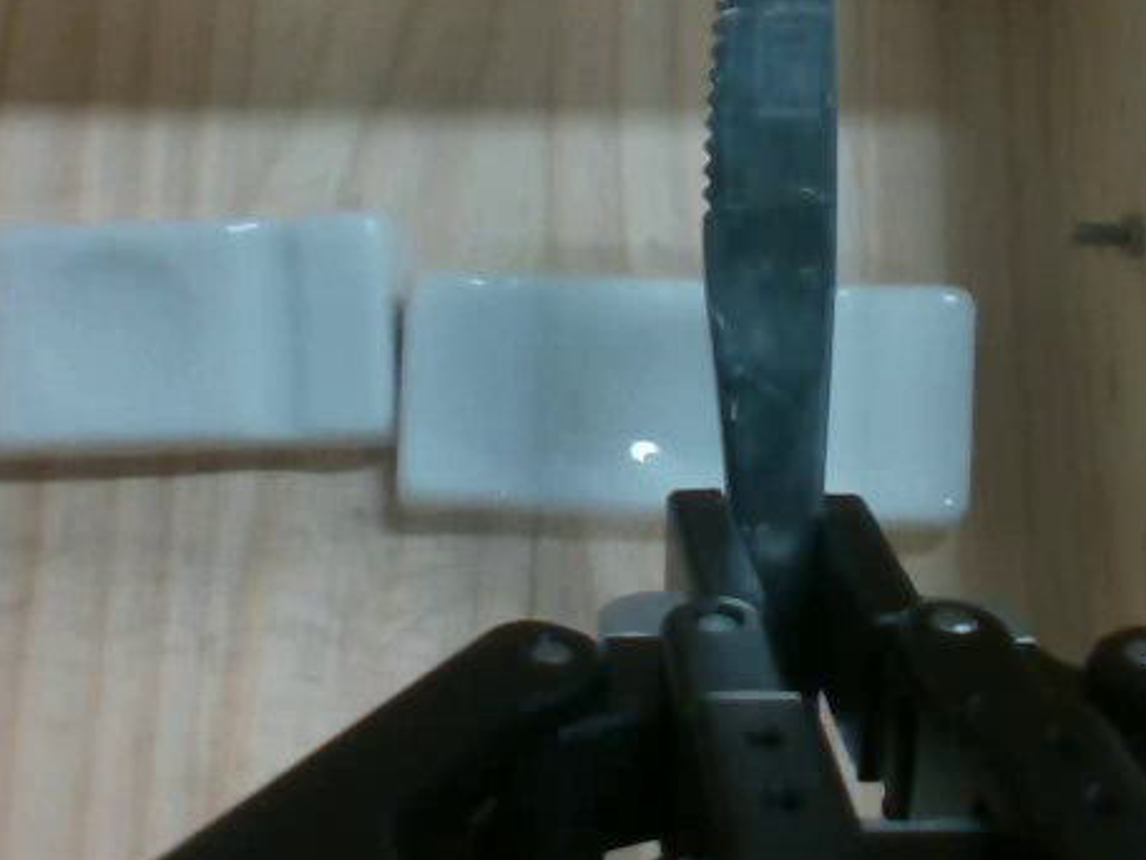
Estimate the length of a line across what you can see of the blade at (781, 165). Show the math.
True size ≈ 1.4 cm
Endpoints: (711, 164), (836, 166)
Size in the image = sqrt((836 - 711)^2 + (166 - 164)^2) = 125 px
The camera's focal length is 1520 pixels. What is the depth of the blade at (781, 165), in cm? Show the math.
Depth = focal length * true size / size in the image = 1520 * 1.4 / 125 = 17.0 cm
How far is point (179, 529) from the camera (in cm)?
29.1
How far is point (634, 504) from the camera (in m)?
0.273
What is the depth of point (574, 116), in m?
0.306
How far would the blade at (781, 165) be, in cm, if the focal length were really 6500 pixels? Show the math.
Depth = focal length * true size / size in the image = 6500 * 1.4 / 125 = 72.8 cm
